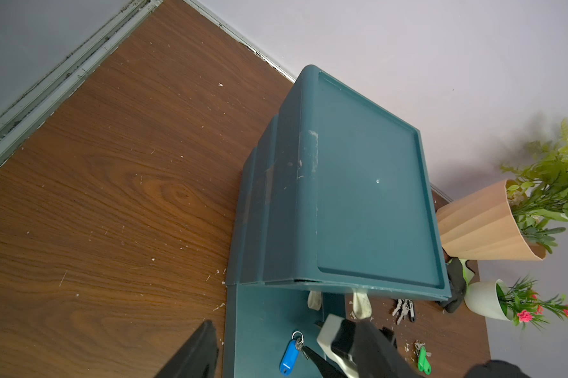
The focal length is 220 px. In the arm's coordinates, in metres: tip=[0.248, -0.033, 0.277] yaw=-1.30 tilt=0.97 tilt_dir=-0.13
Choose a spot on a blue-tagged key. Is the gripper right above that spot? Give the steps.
Blue-tagged key: at (294, 353)
Going straight down, the gripper lands at: (193, 306)
Offset right in the image ≈ 0.163 m
Offset up in the image ≈ -0.068 m
Image right, in the arm's axes = (cos(yaw), sin(yaw)) = (cos(-1.30), sin(-1.30)) = (0.267, -0.964)
Image up, in the arm's axes = (-sin(yaw), cos(yaw)) = (0.964, 0.267)
Move = offset right × image right + offset up × image up = 0.163 × (0.267, -0.964) + (-0.068) × (0.964, 0.267) = (-0.022, -0.175) m
Target = tip + move = (0.248, -0.033) + (-0.022, -0.175) = (0.226, -0.208) m
Length of the move = √((-0.022)² + (-0.175)²) = 0.176 m
Lined up (within 0.02 m)? 0.176 ≥ 0.02, so no
